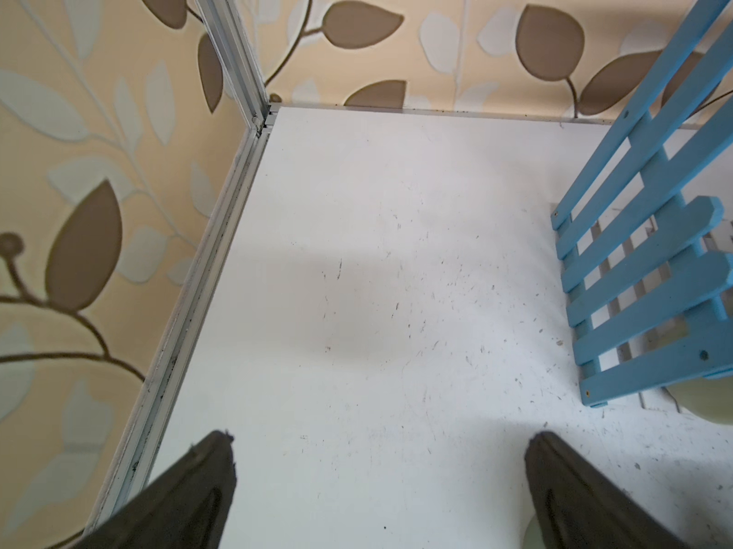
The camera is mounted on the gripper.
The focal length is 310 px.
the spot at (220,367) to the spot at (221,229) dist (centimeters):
19.1
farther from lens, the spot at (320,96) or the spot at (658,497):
spot at (320,96)
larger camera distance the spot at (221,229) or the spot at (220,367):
spot at (221,229)
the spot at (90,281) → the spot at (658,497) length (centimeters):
51.0
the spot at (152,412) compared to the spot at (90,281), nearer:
spot at (90,281)
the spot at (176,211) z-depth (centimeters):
37.7
